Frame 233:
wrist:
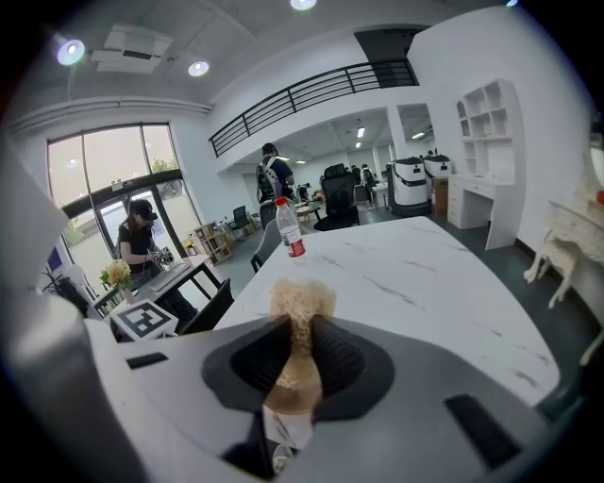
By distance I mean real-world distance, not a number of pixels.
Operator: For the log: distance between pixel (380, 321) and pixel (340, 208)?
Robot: approx. 6.0 ft
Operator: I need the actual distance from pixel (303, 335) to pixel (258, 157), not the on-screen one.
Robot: approx. 16.9 ft
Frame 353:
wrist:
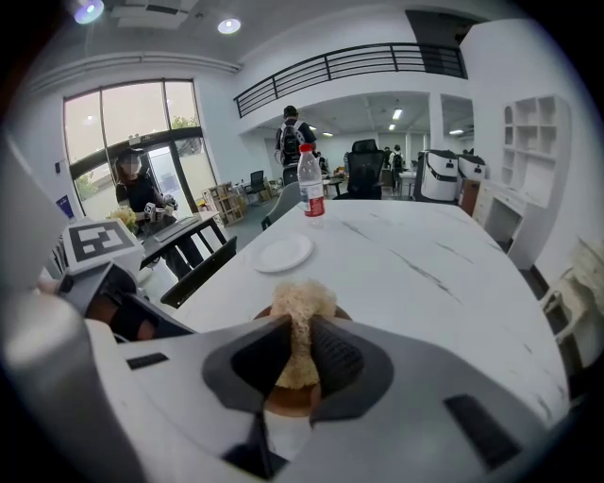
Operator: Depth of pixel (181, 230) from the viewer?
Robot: approx. 2.4 ft
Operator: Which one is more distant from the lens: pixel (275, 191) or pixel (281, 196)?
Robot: pixel (275, 191)
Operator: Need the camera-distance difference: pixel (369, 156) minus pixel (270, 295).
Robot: approx. 4.2 ft
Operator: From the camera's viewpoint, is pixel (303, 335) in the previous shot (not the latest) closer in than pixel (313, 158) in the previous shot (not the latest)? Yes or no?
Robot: yes
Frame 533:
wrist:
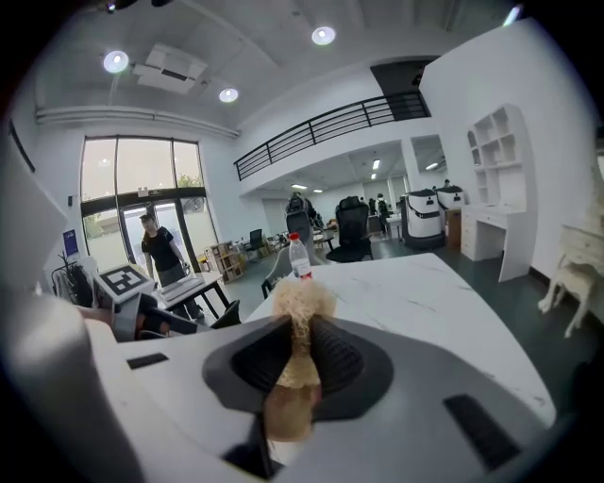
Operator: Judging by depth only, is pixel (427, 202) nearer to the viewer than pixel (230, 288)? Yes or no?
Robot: yes
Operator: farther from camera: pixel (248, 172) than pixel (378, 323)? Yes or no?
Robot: yes
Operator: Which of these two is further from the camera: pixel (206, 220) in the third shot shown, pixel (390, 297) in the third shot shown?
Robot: pixel (206, 220) in the third shot shown
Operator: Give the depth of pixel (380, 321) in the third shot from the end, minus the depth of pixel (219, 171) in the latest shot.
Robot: -12.1 ft
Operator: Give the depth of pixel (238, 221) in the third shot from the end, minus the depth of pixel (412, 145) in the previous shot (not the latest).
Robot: -3.3 ft
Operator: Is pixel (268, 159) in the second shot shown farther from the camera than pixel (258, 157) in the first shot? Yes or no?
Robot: yes
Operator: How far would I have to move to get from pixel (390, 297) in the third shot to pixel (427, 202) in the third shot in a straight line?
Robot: approx. 8.3 ft
